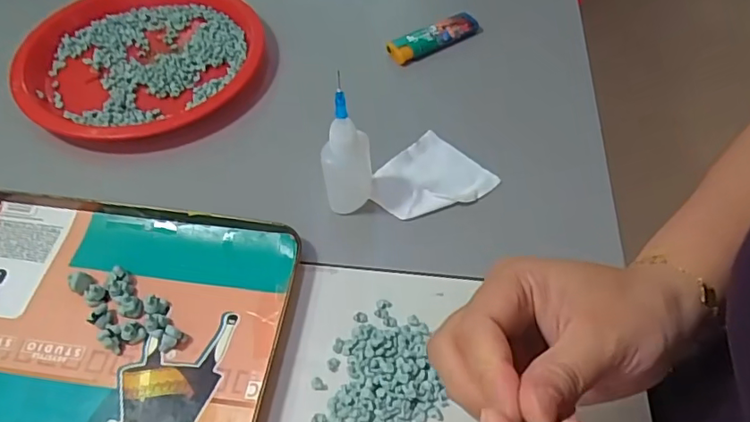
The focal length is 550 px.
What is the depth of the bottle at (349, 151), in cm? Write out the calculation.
Endpoints: (338, 70), (351, 213)
True size ~ 8.4 cm
Size in the image = sqrt((351 - 338)**2 + (213 - 70)**2) = 144 px
Distance = focal length * true size / size in the image = 550 * 8.4 / 144 = 32.1 cm
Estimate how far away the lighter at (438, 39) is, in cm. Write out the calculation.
Endpoints: (390, 56), (477, 20)
True size ~ 7.6 cm
Size in the image = sqrt((477 - 390)**2 + (56 - 20)**2) = 94 px
Distance = focal length * true size / size in the image = 550 * 7.6 / 94 = 44.5 cm
